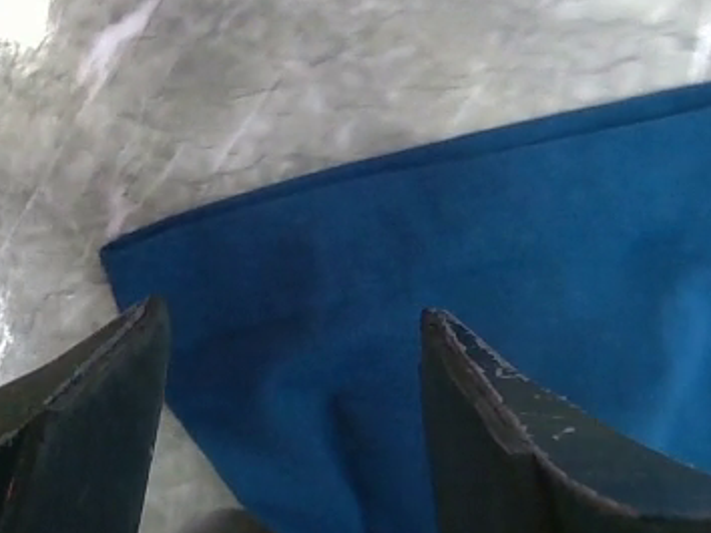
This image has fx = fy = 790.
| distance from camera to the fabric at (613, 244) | 18.6 centimetres |
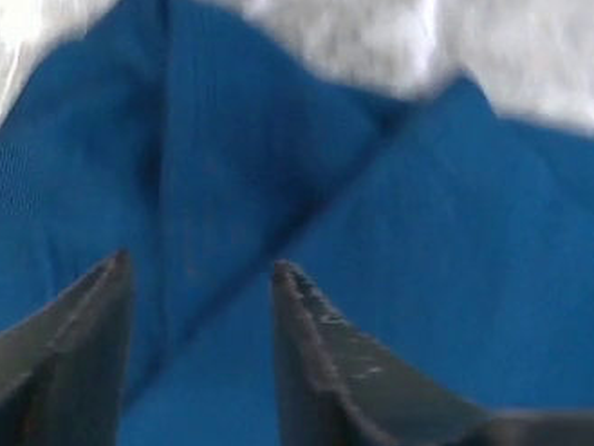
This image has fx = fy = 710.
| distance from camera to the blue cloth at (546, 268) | 24.6 centimetres |
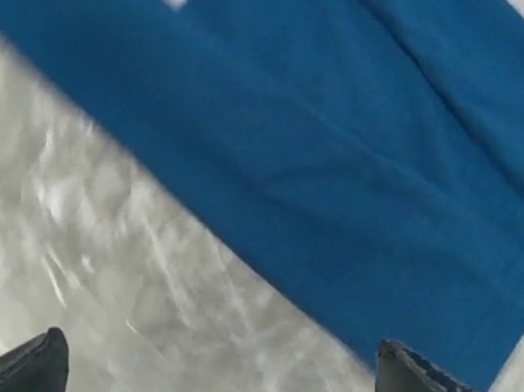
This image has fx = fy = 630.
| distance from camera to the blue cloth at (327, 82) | 35.7 centimetres |
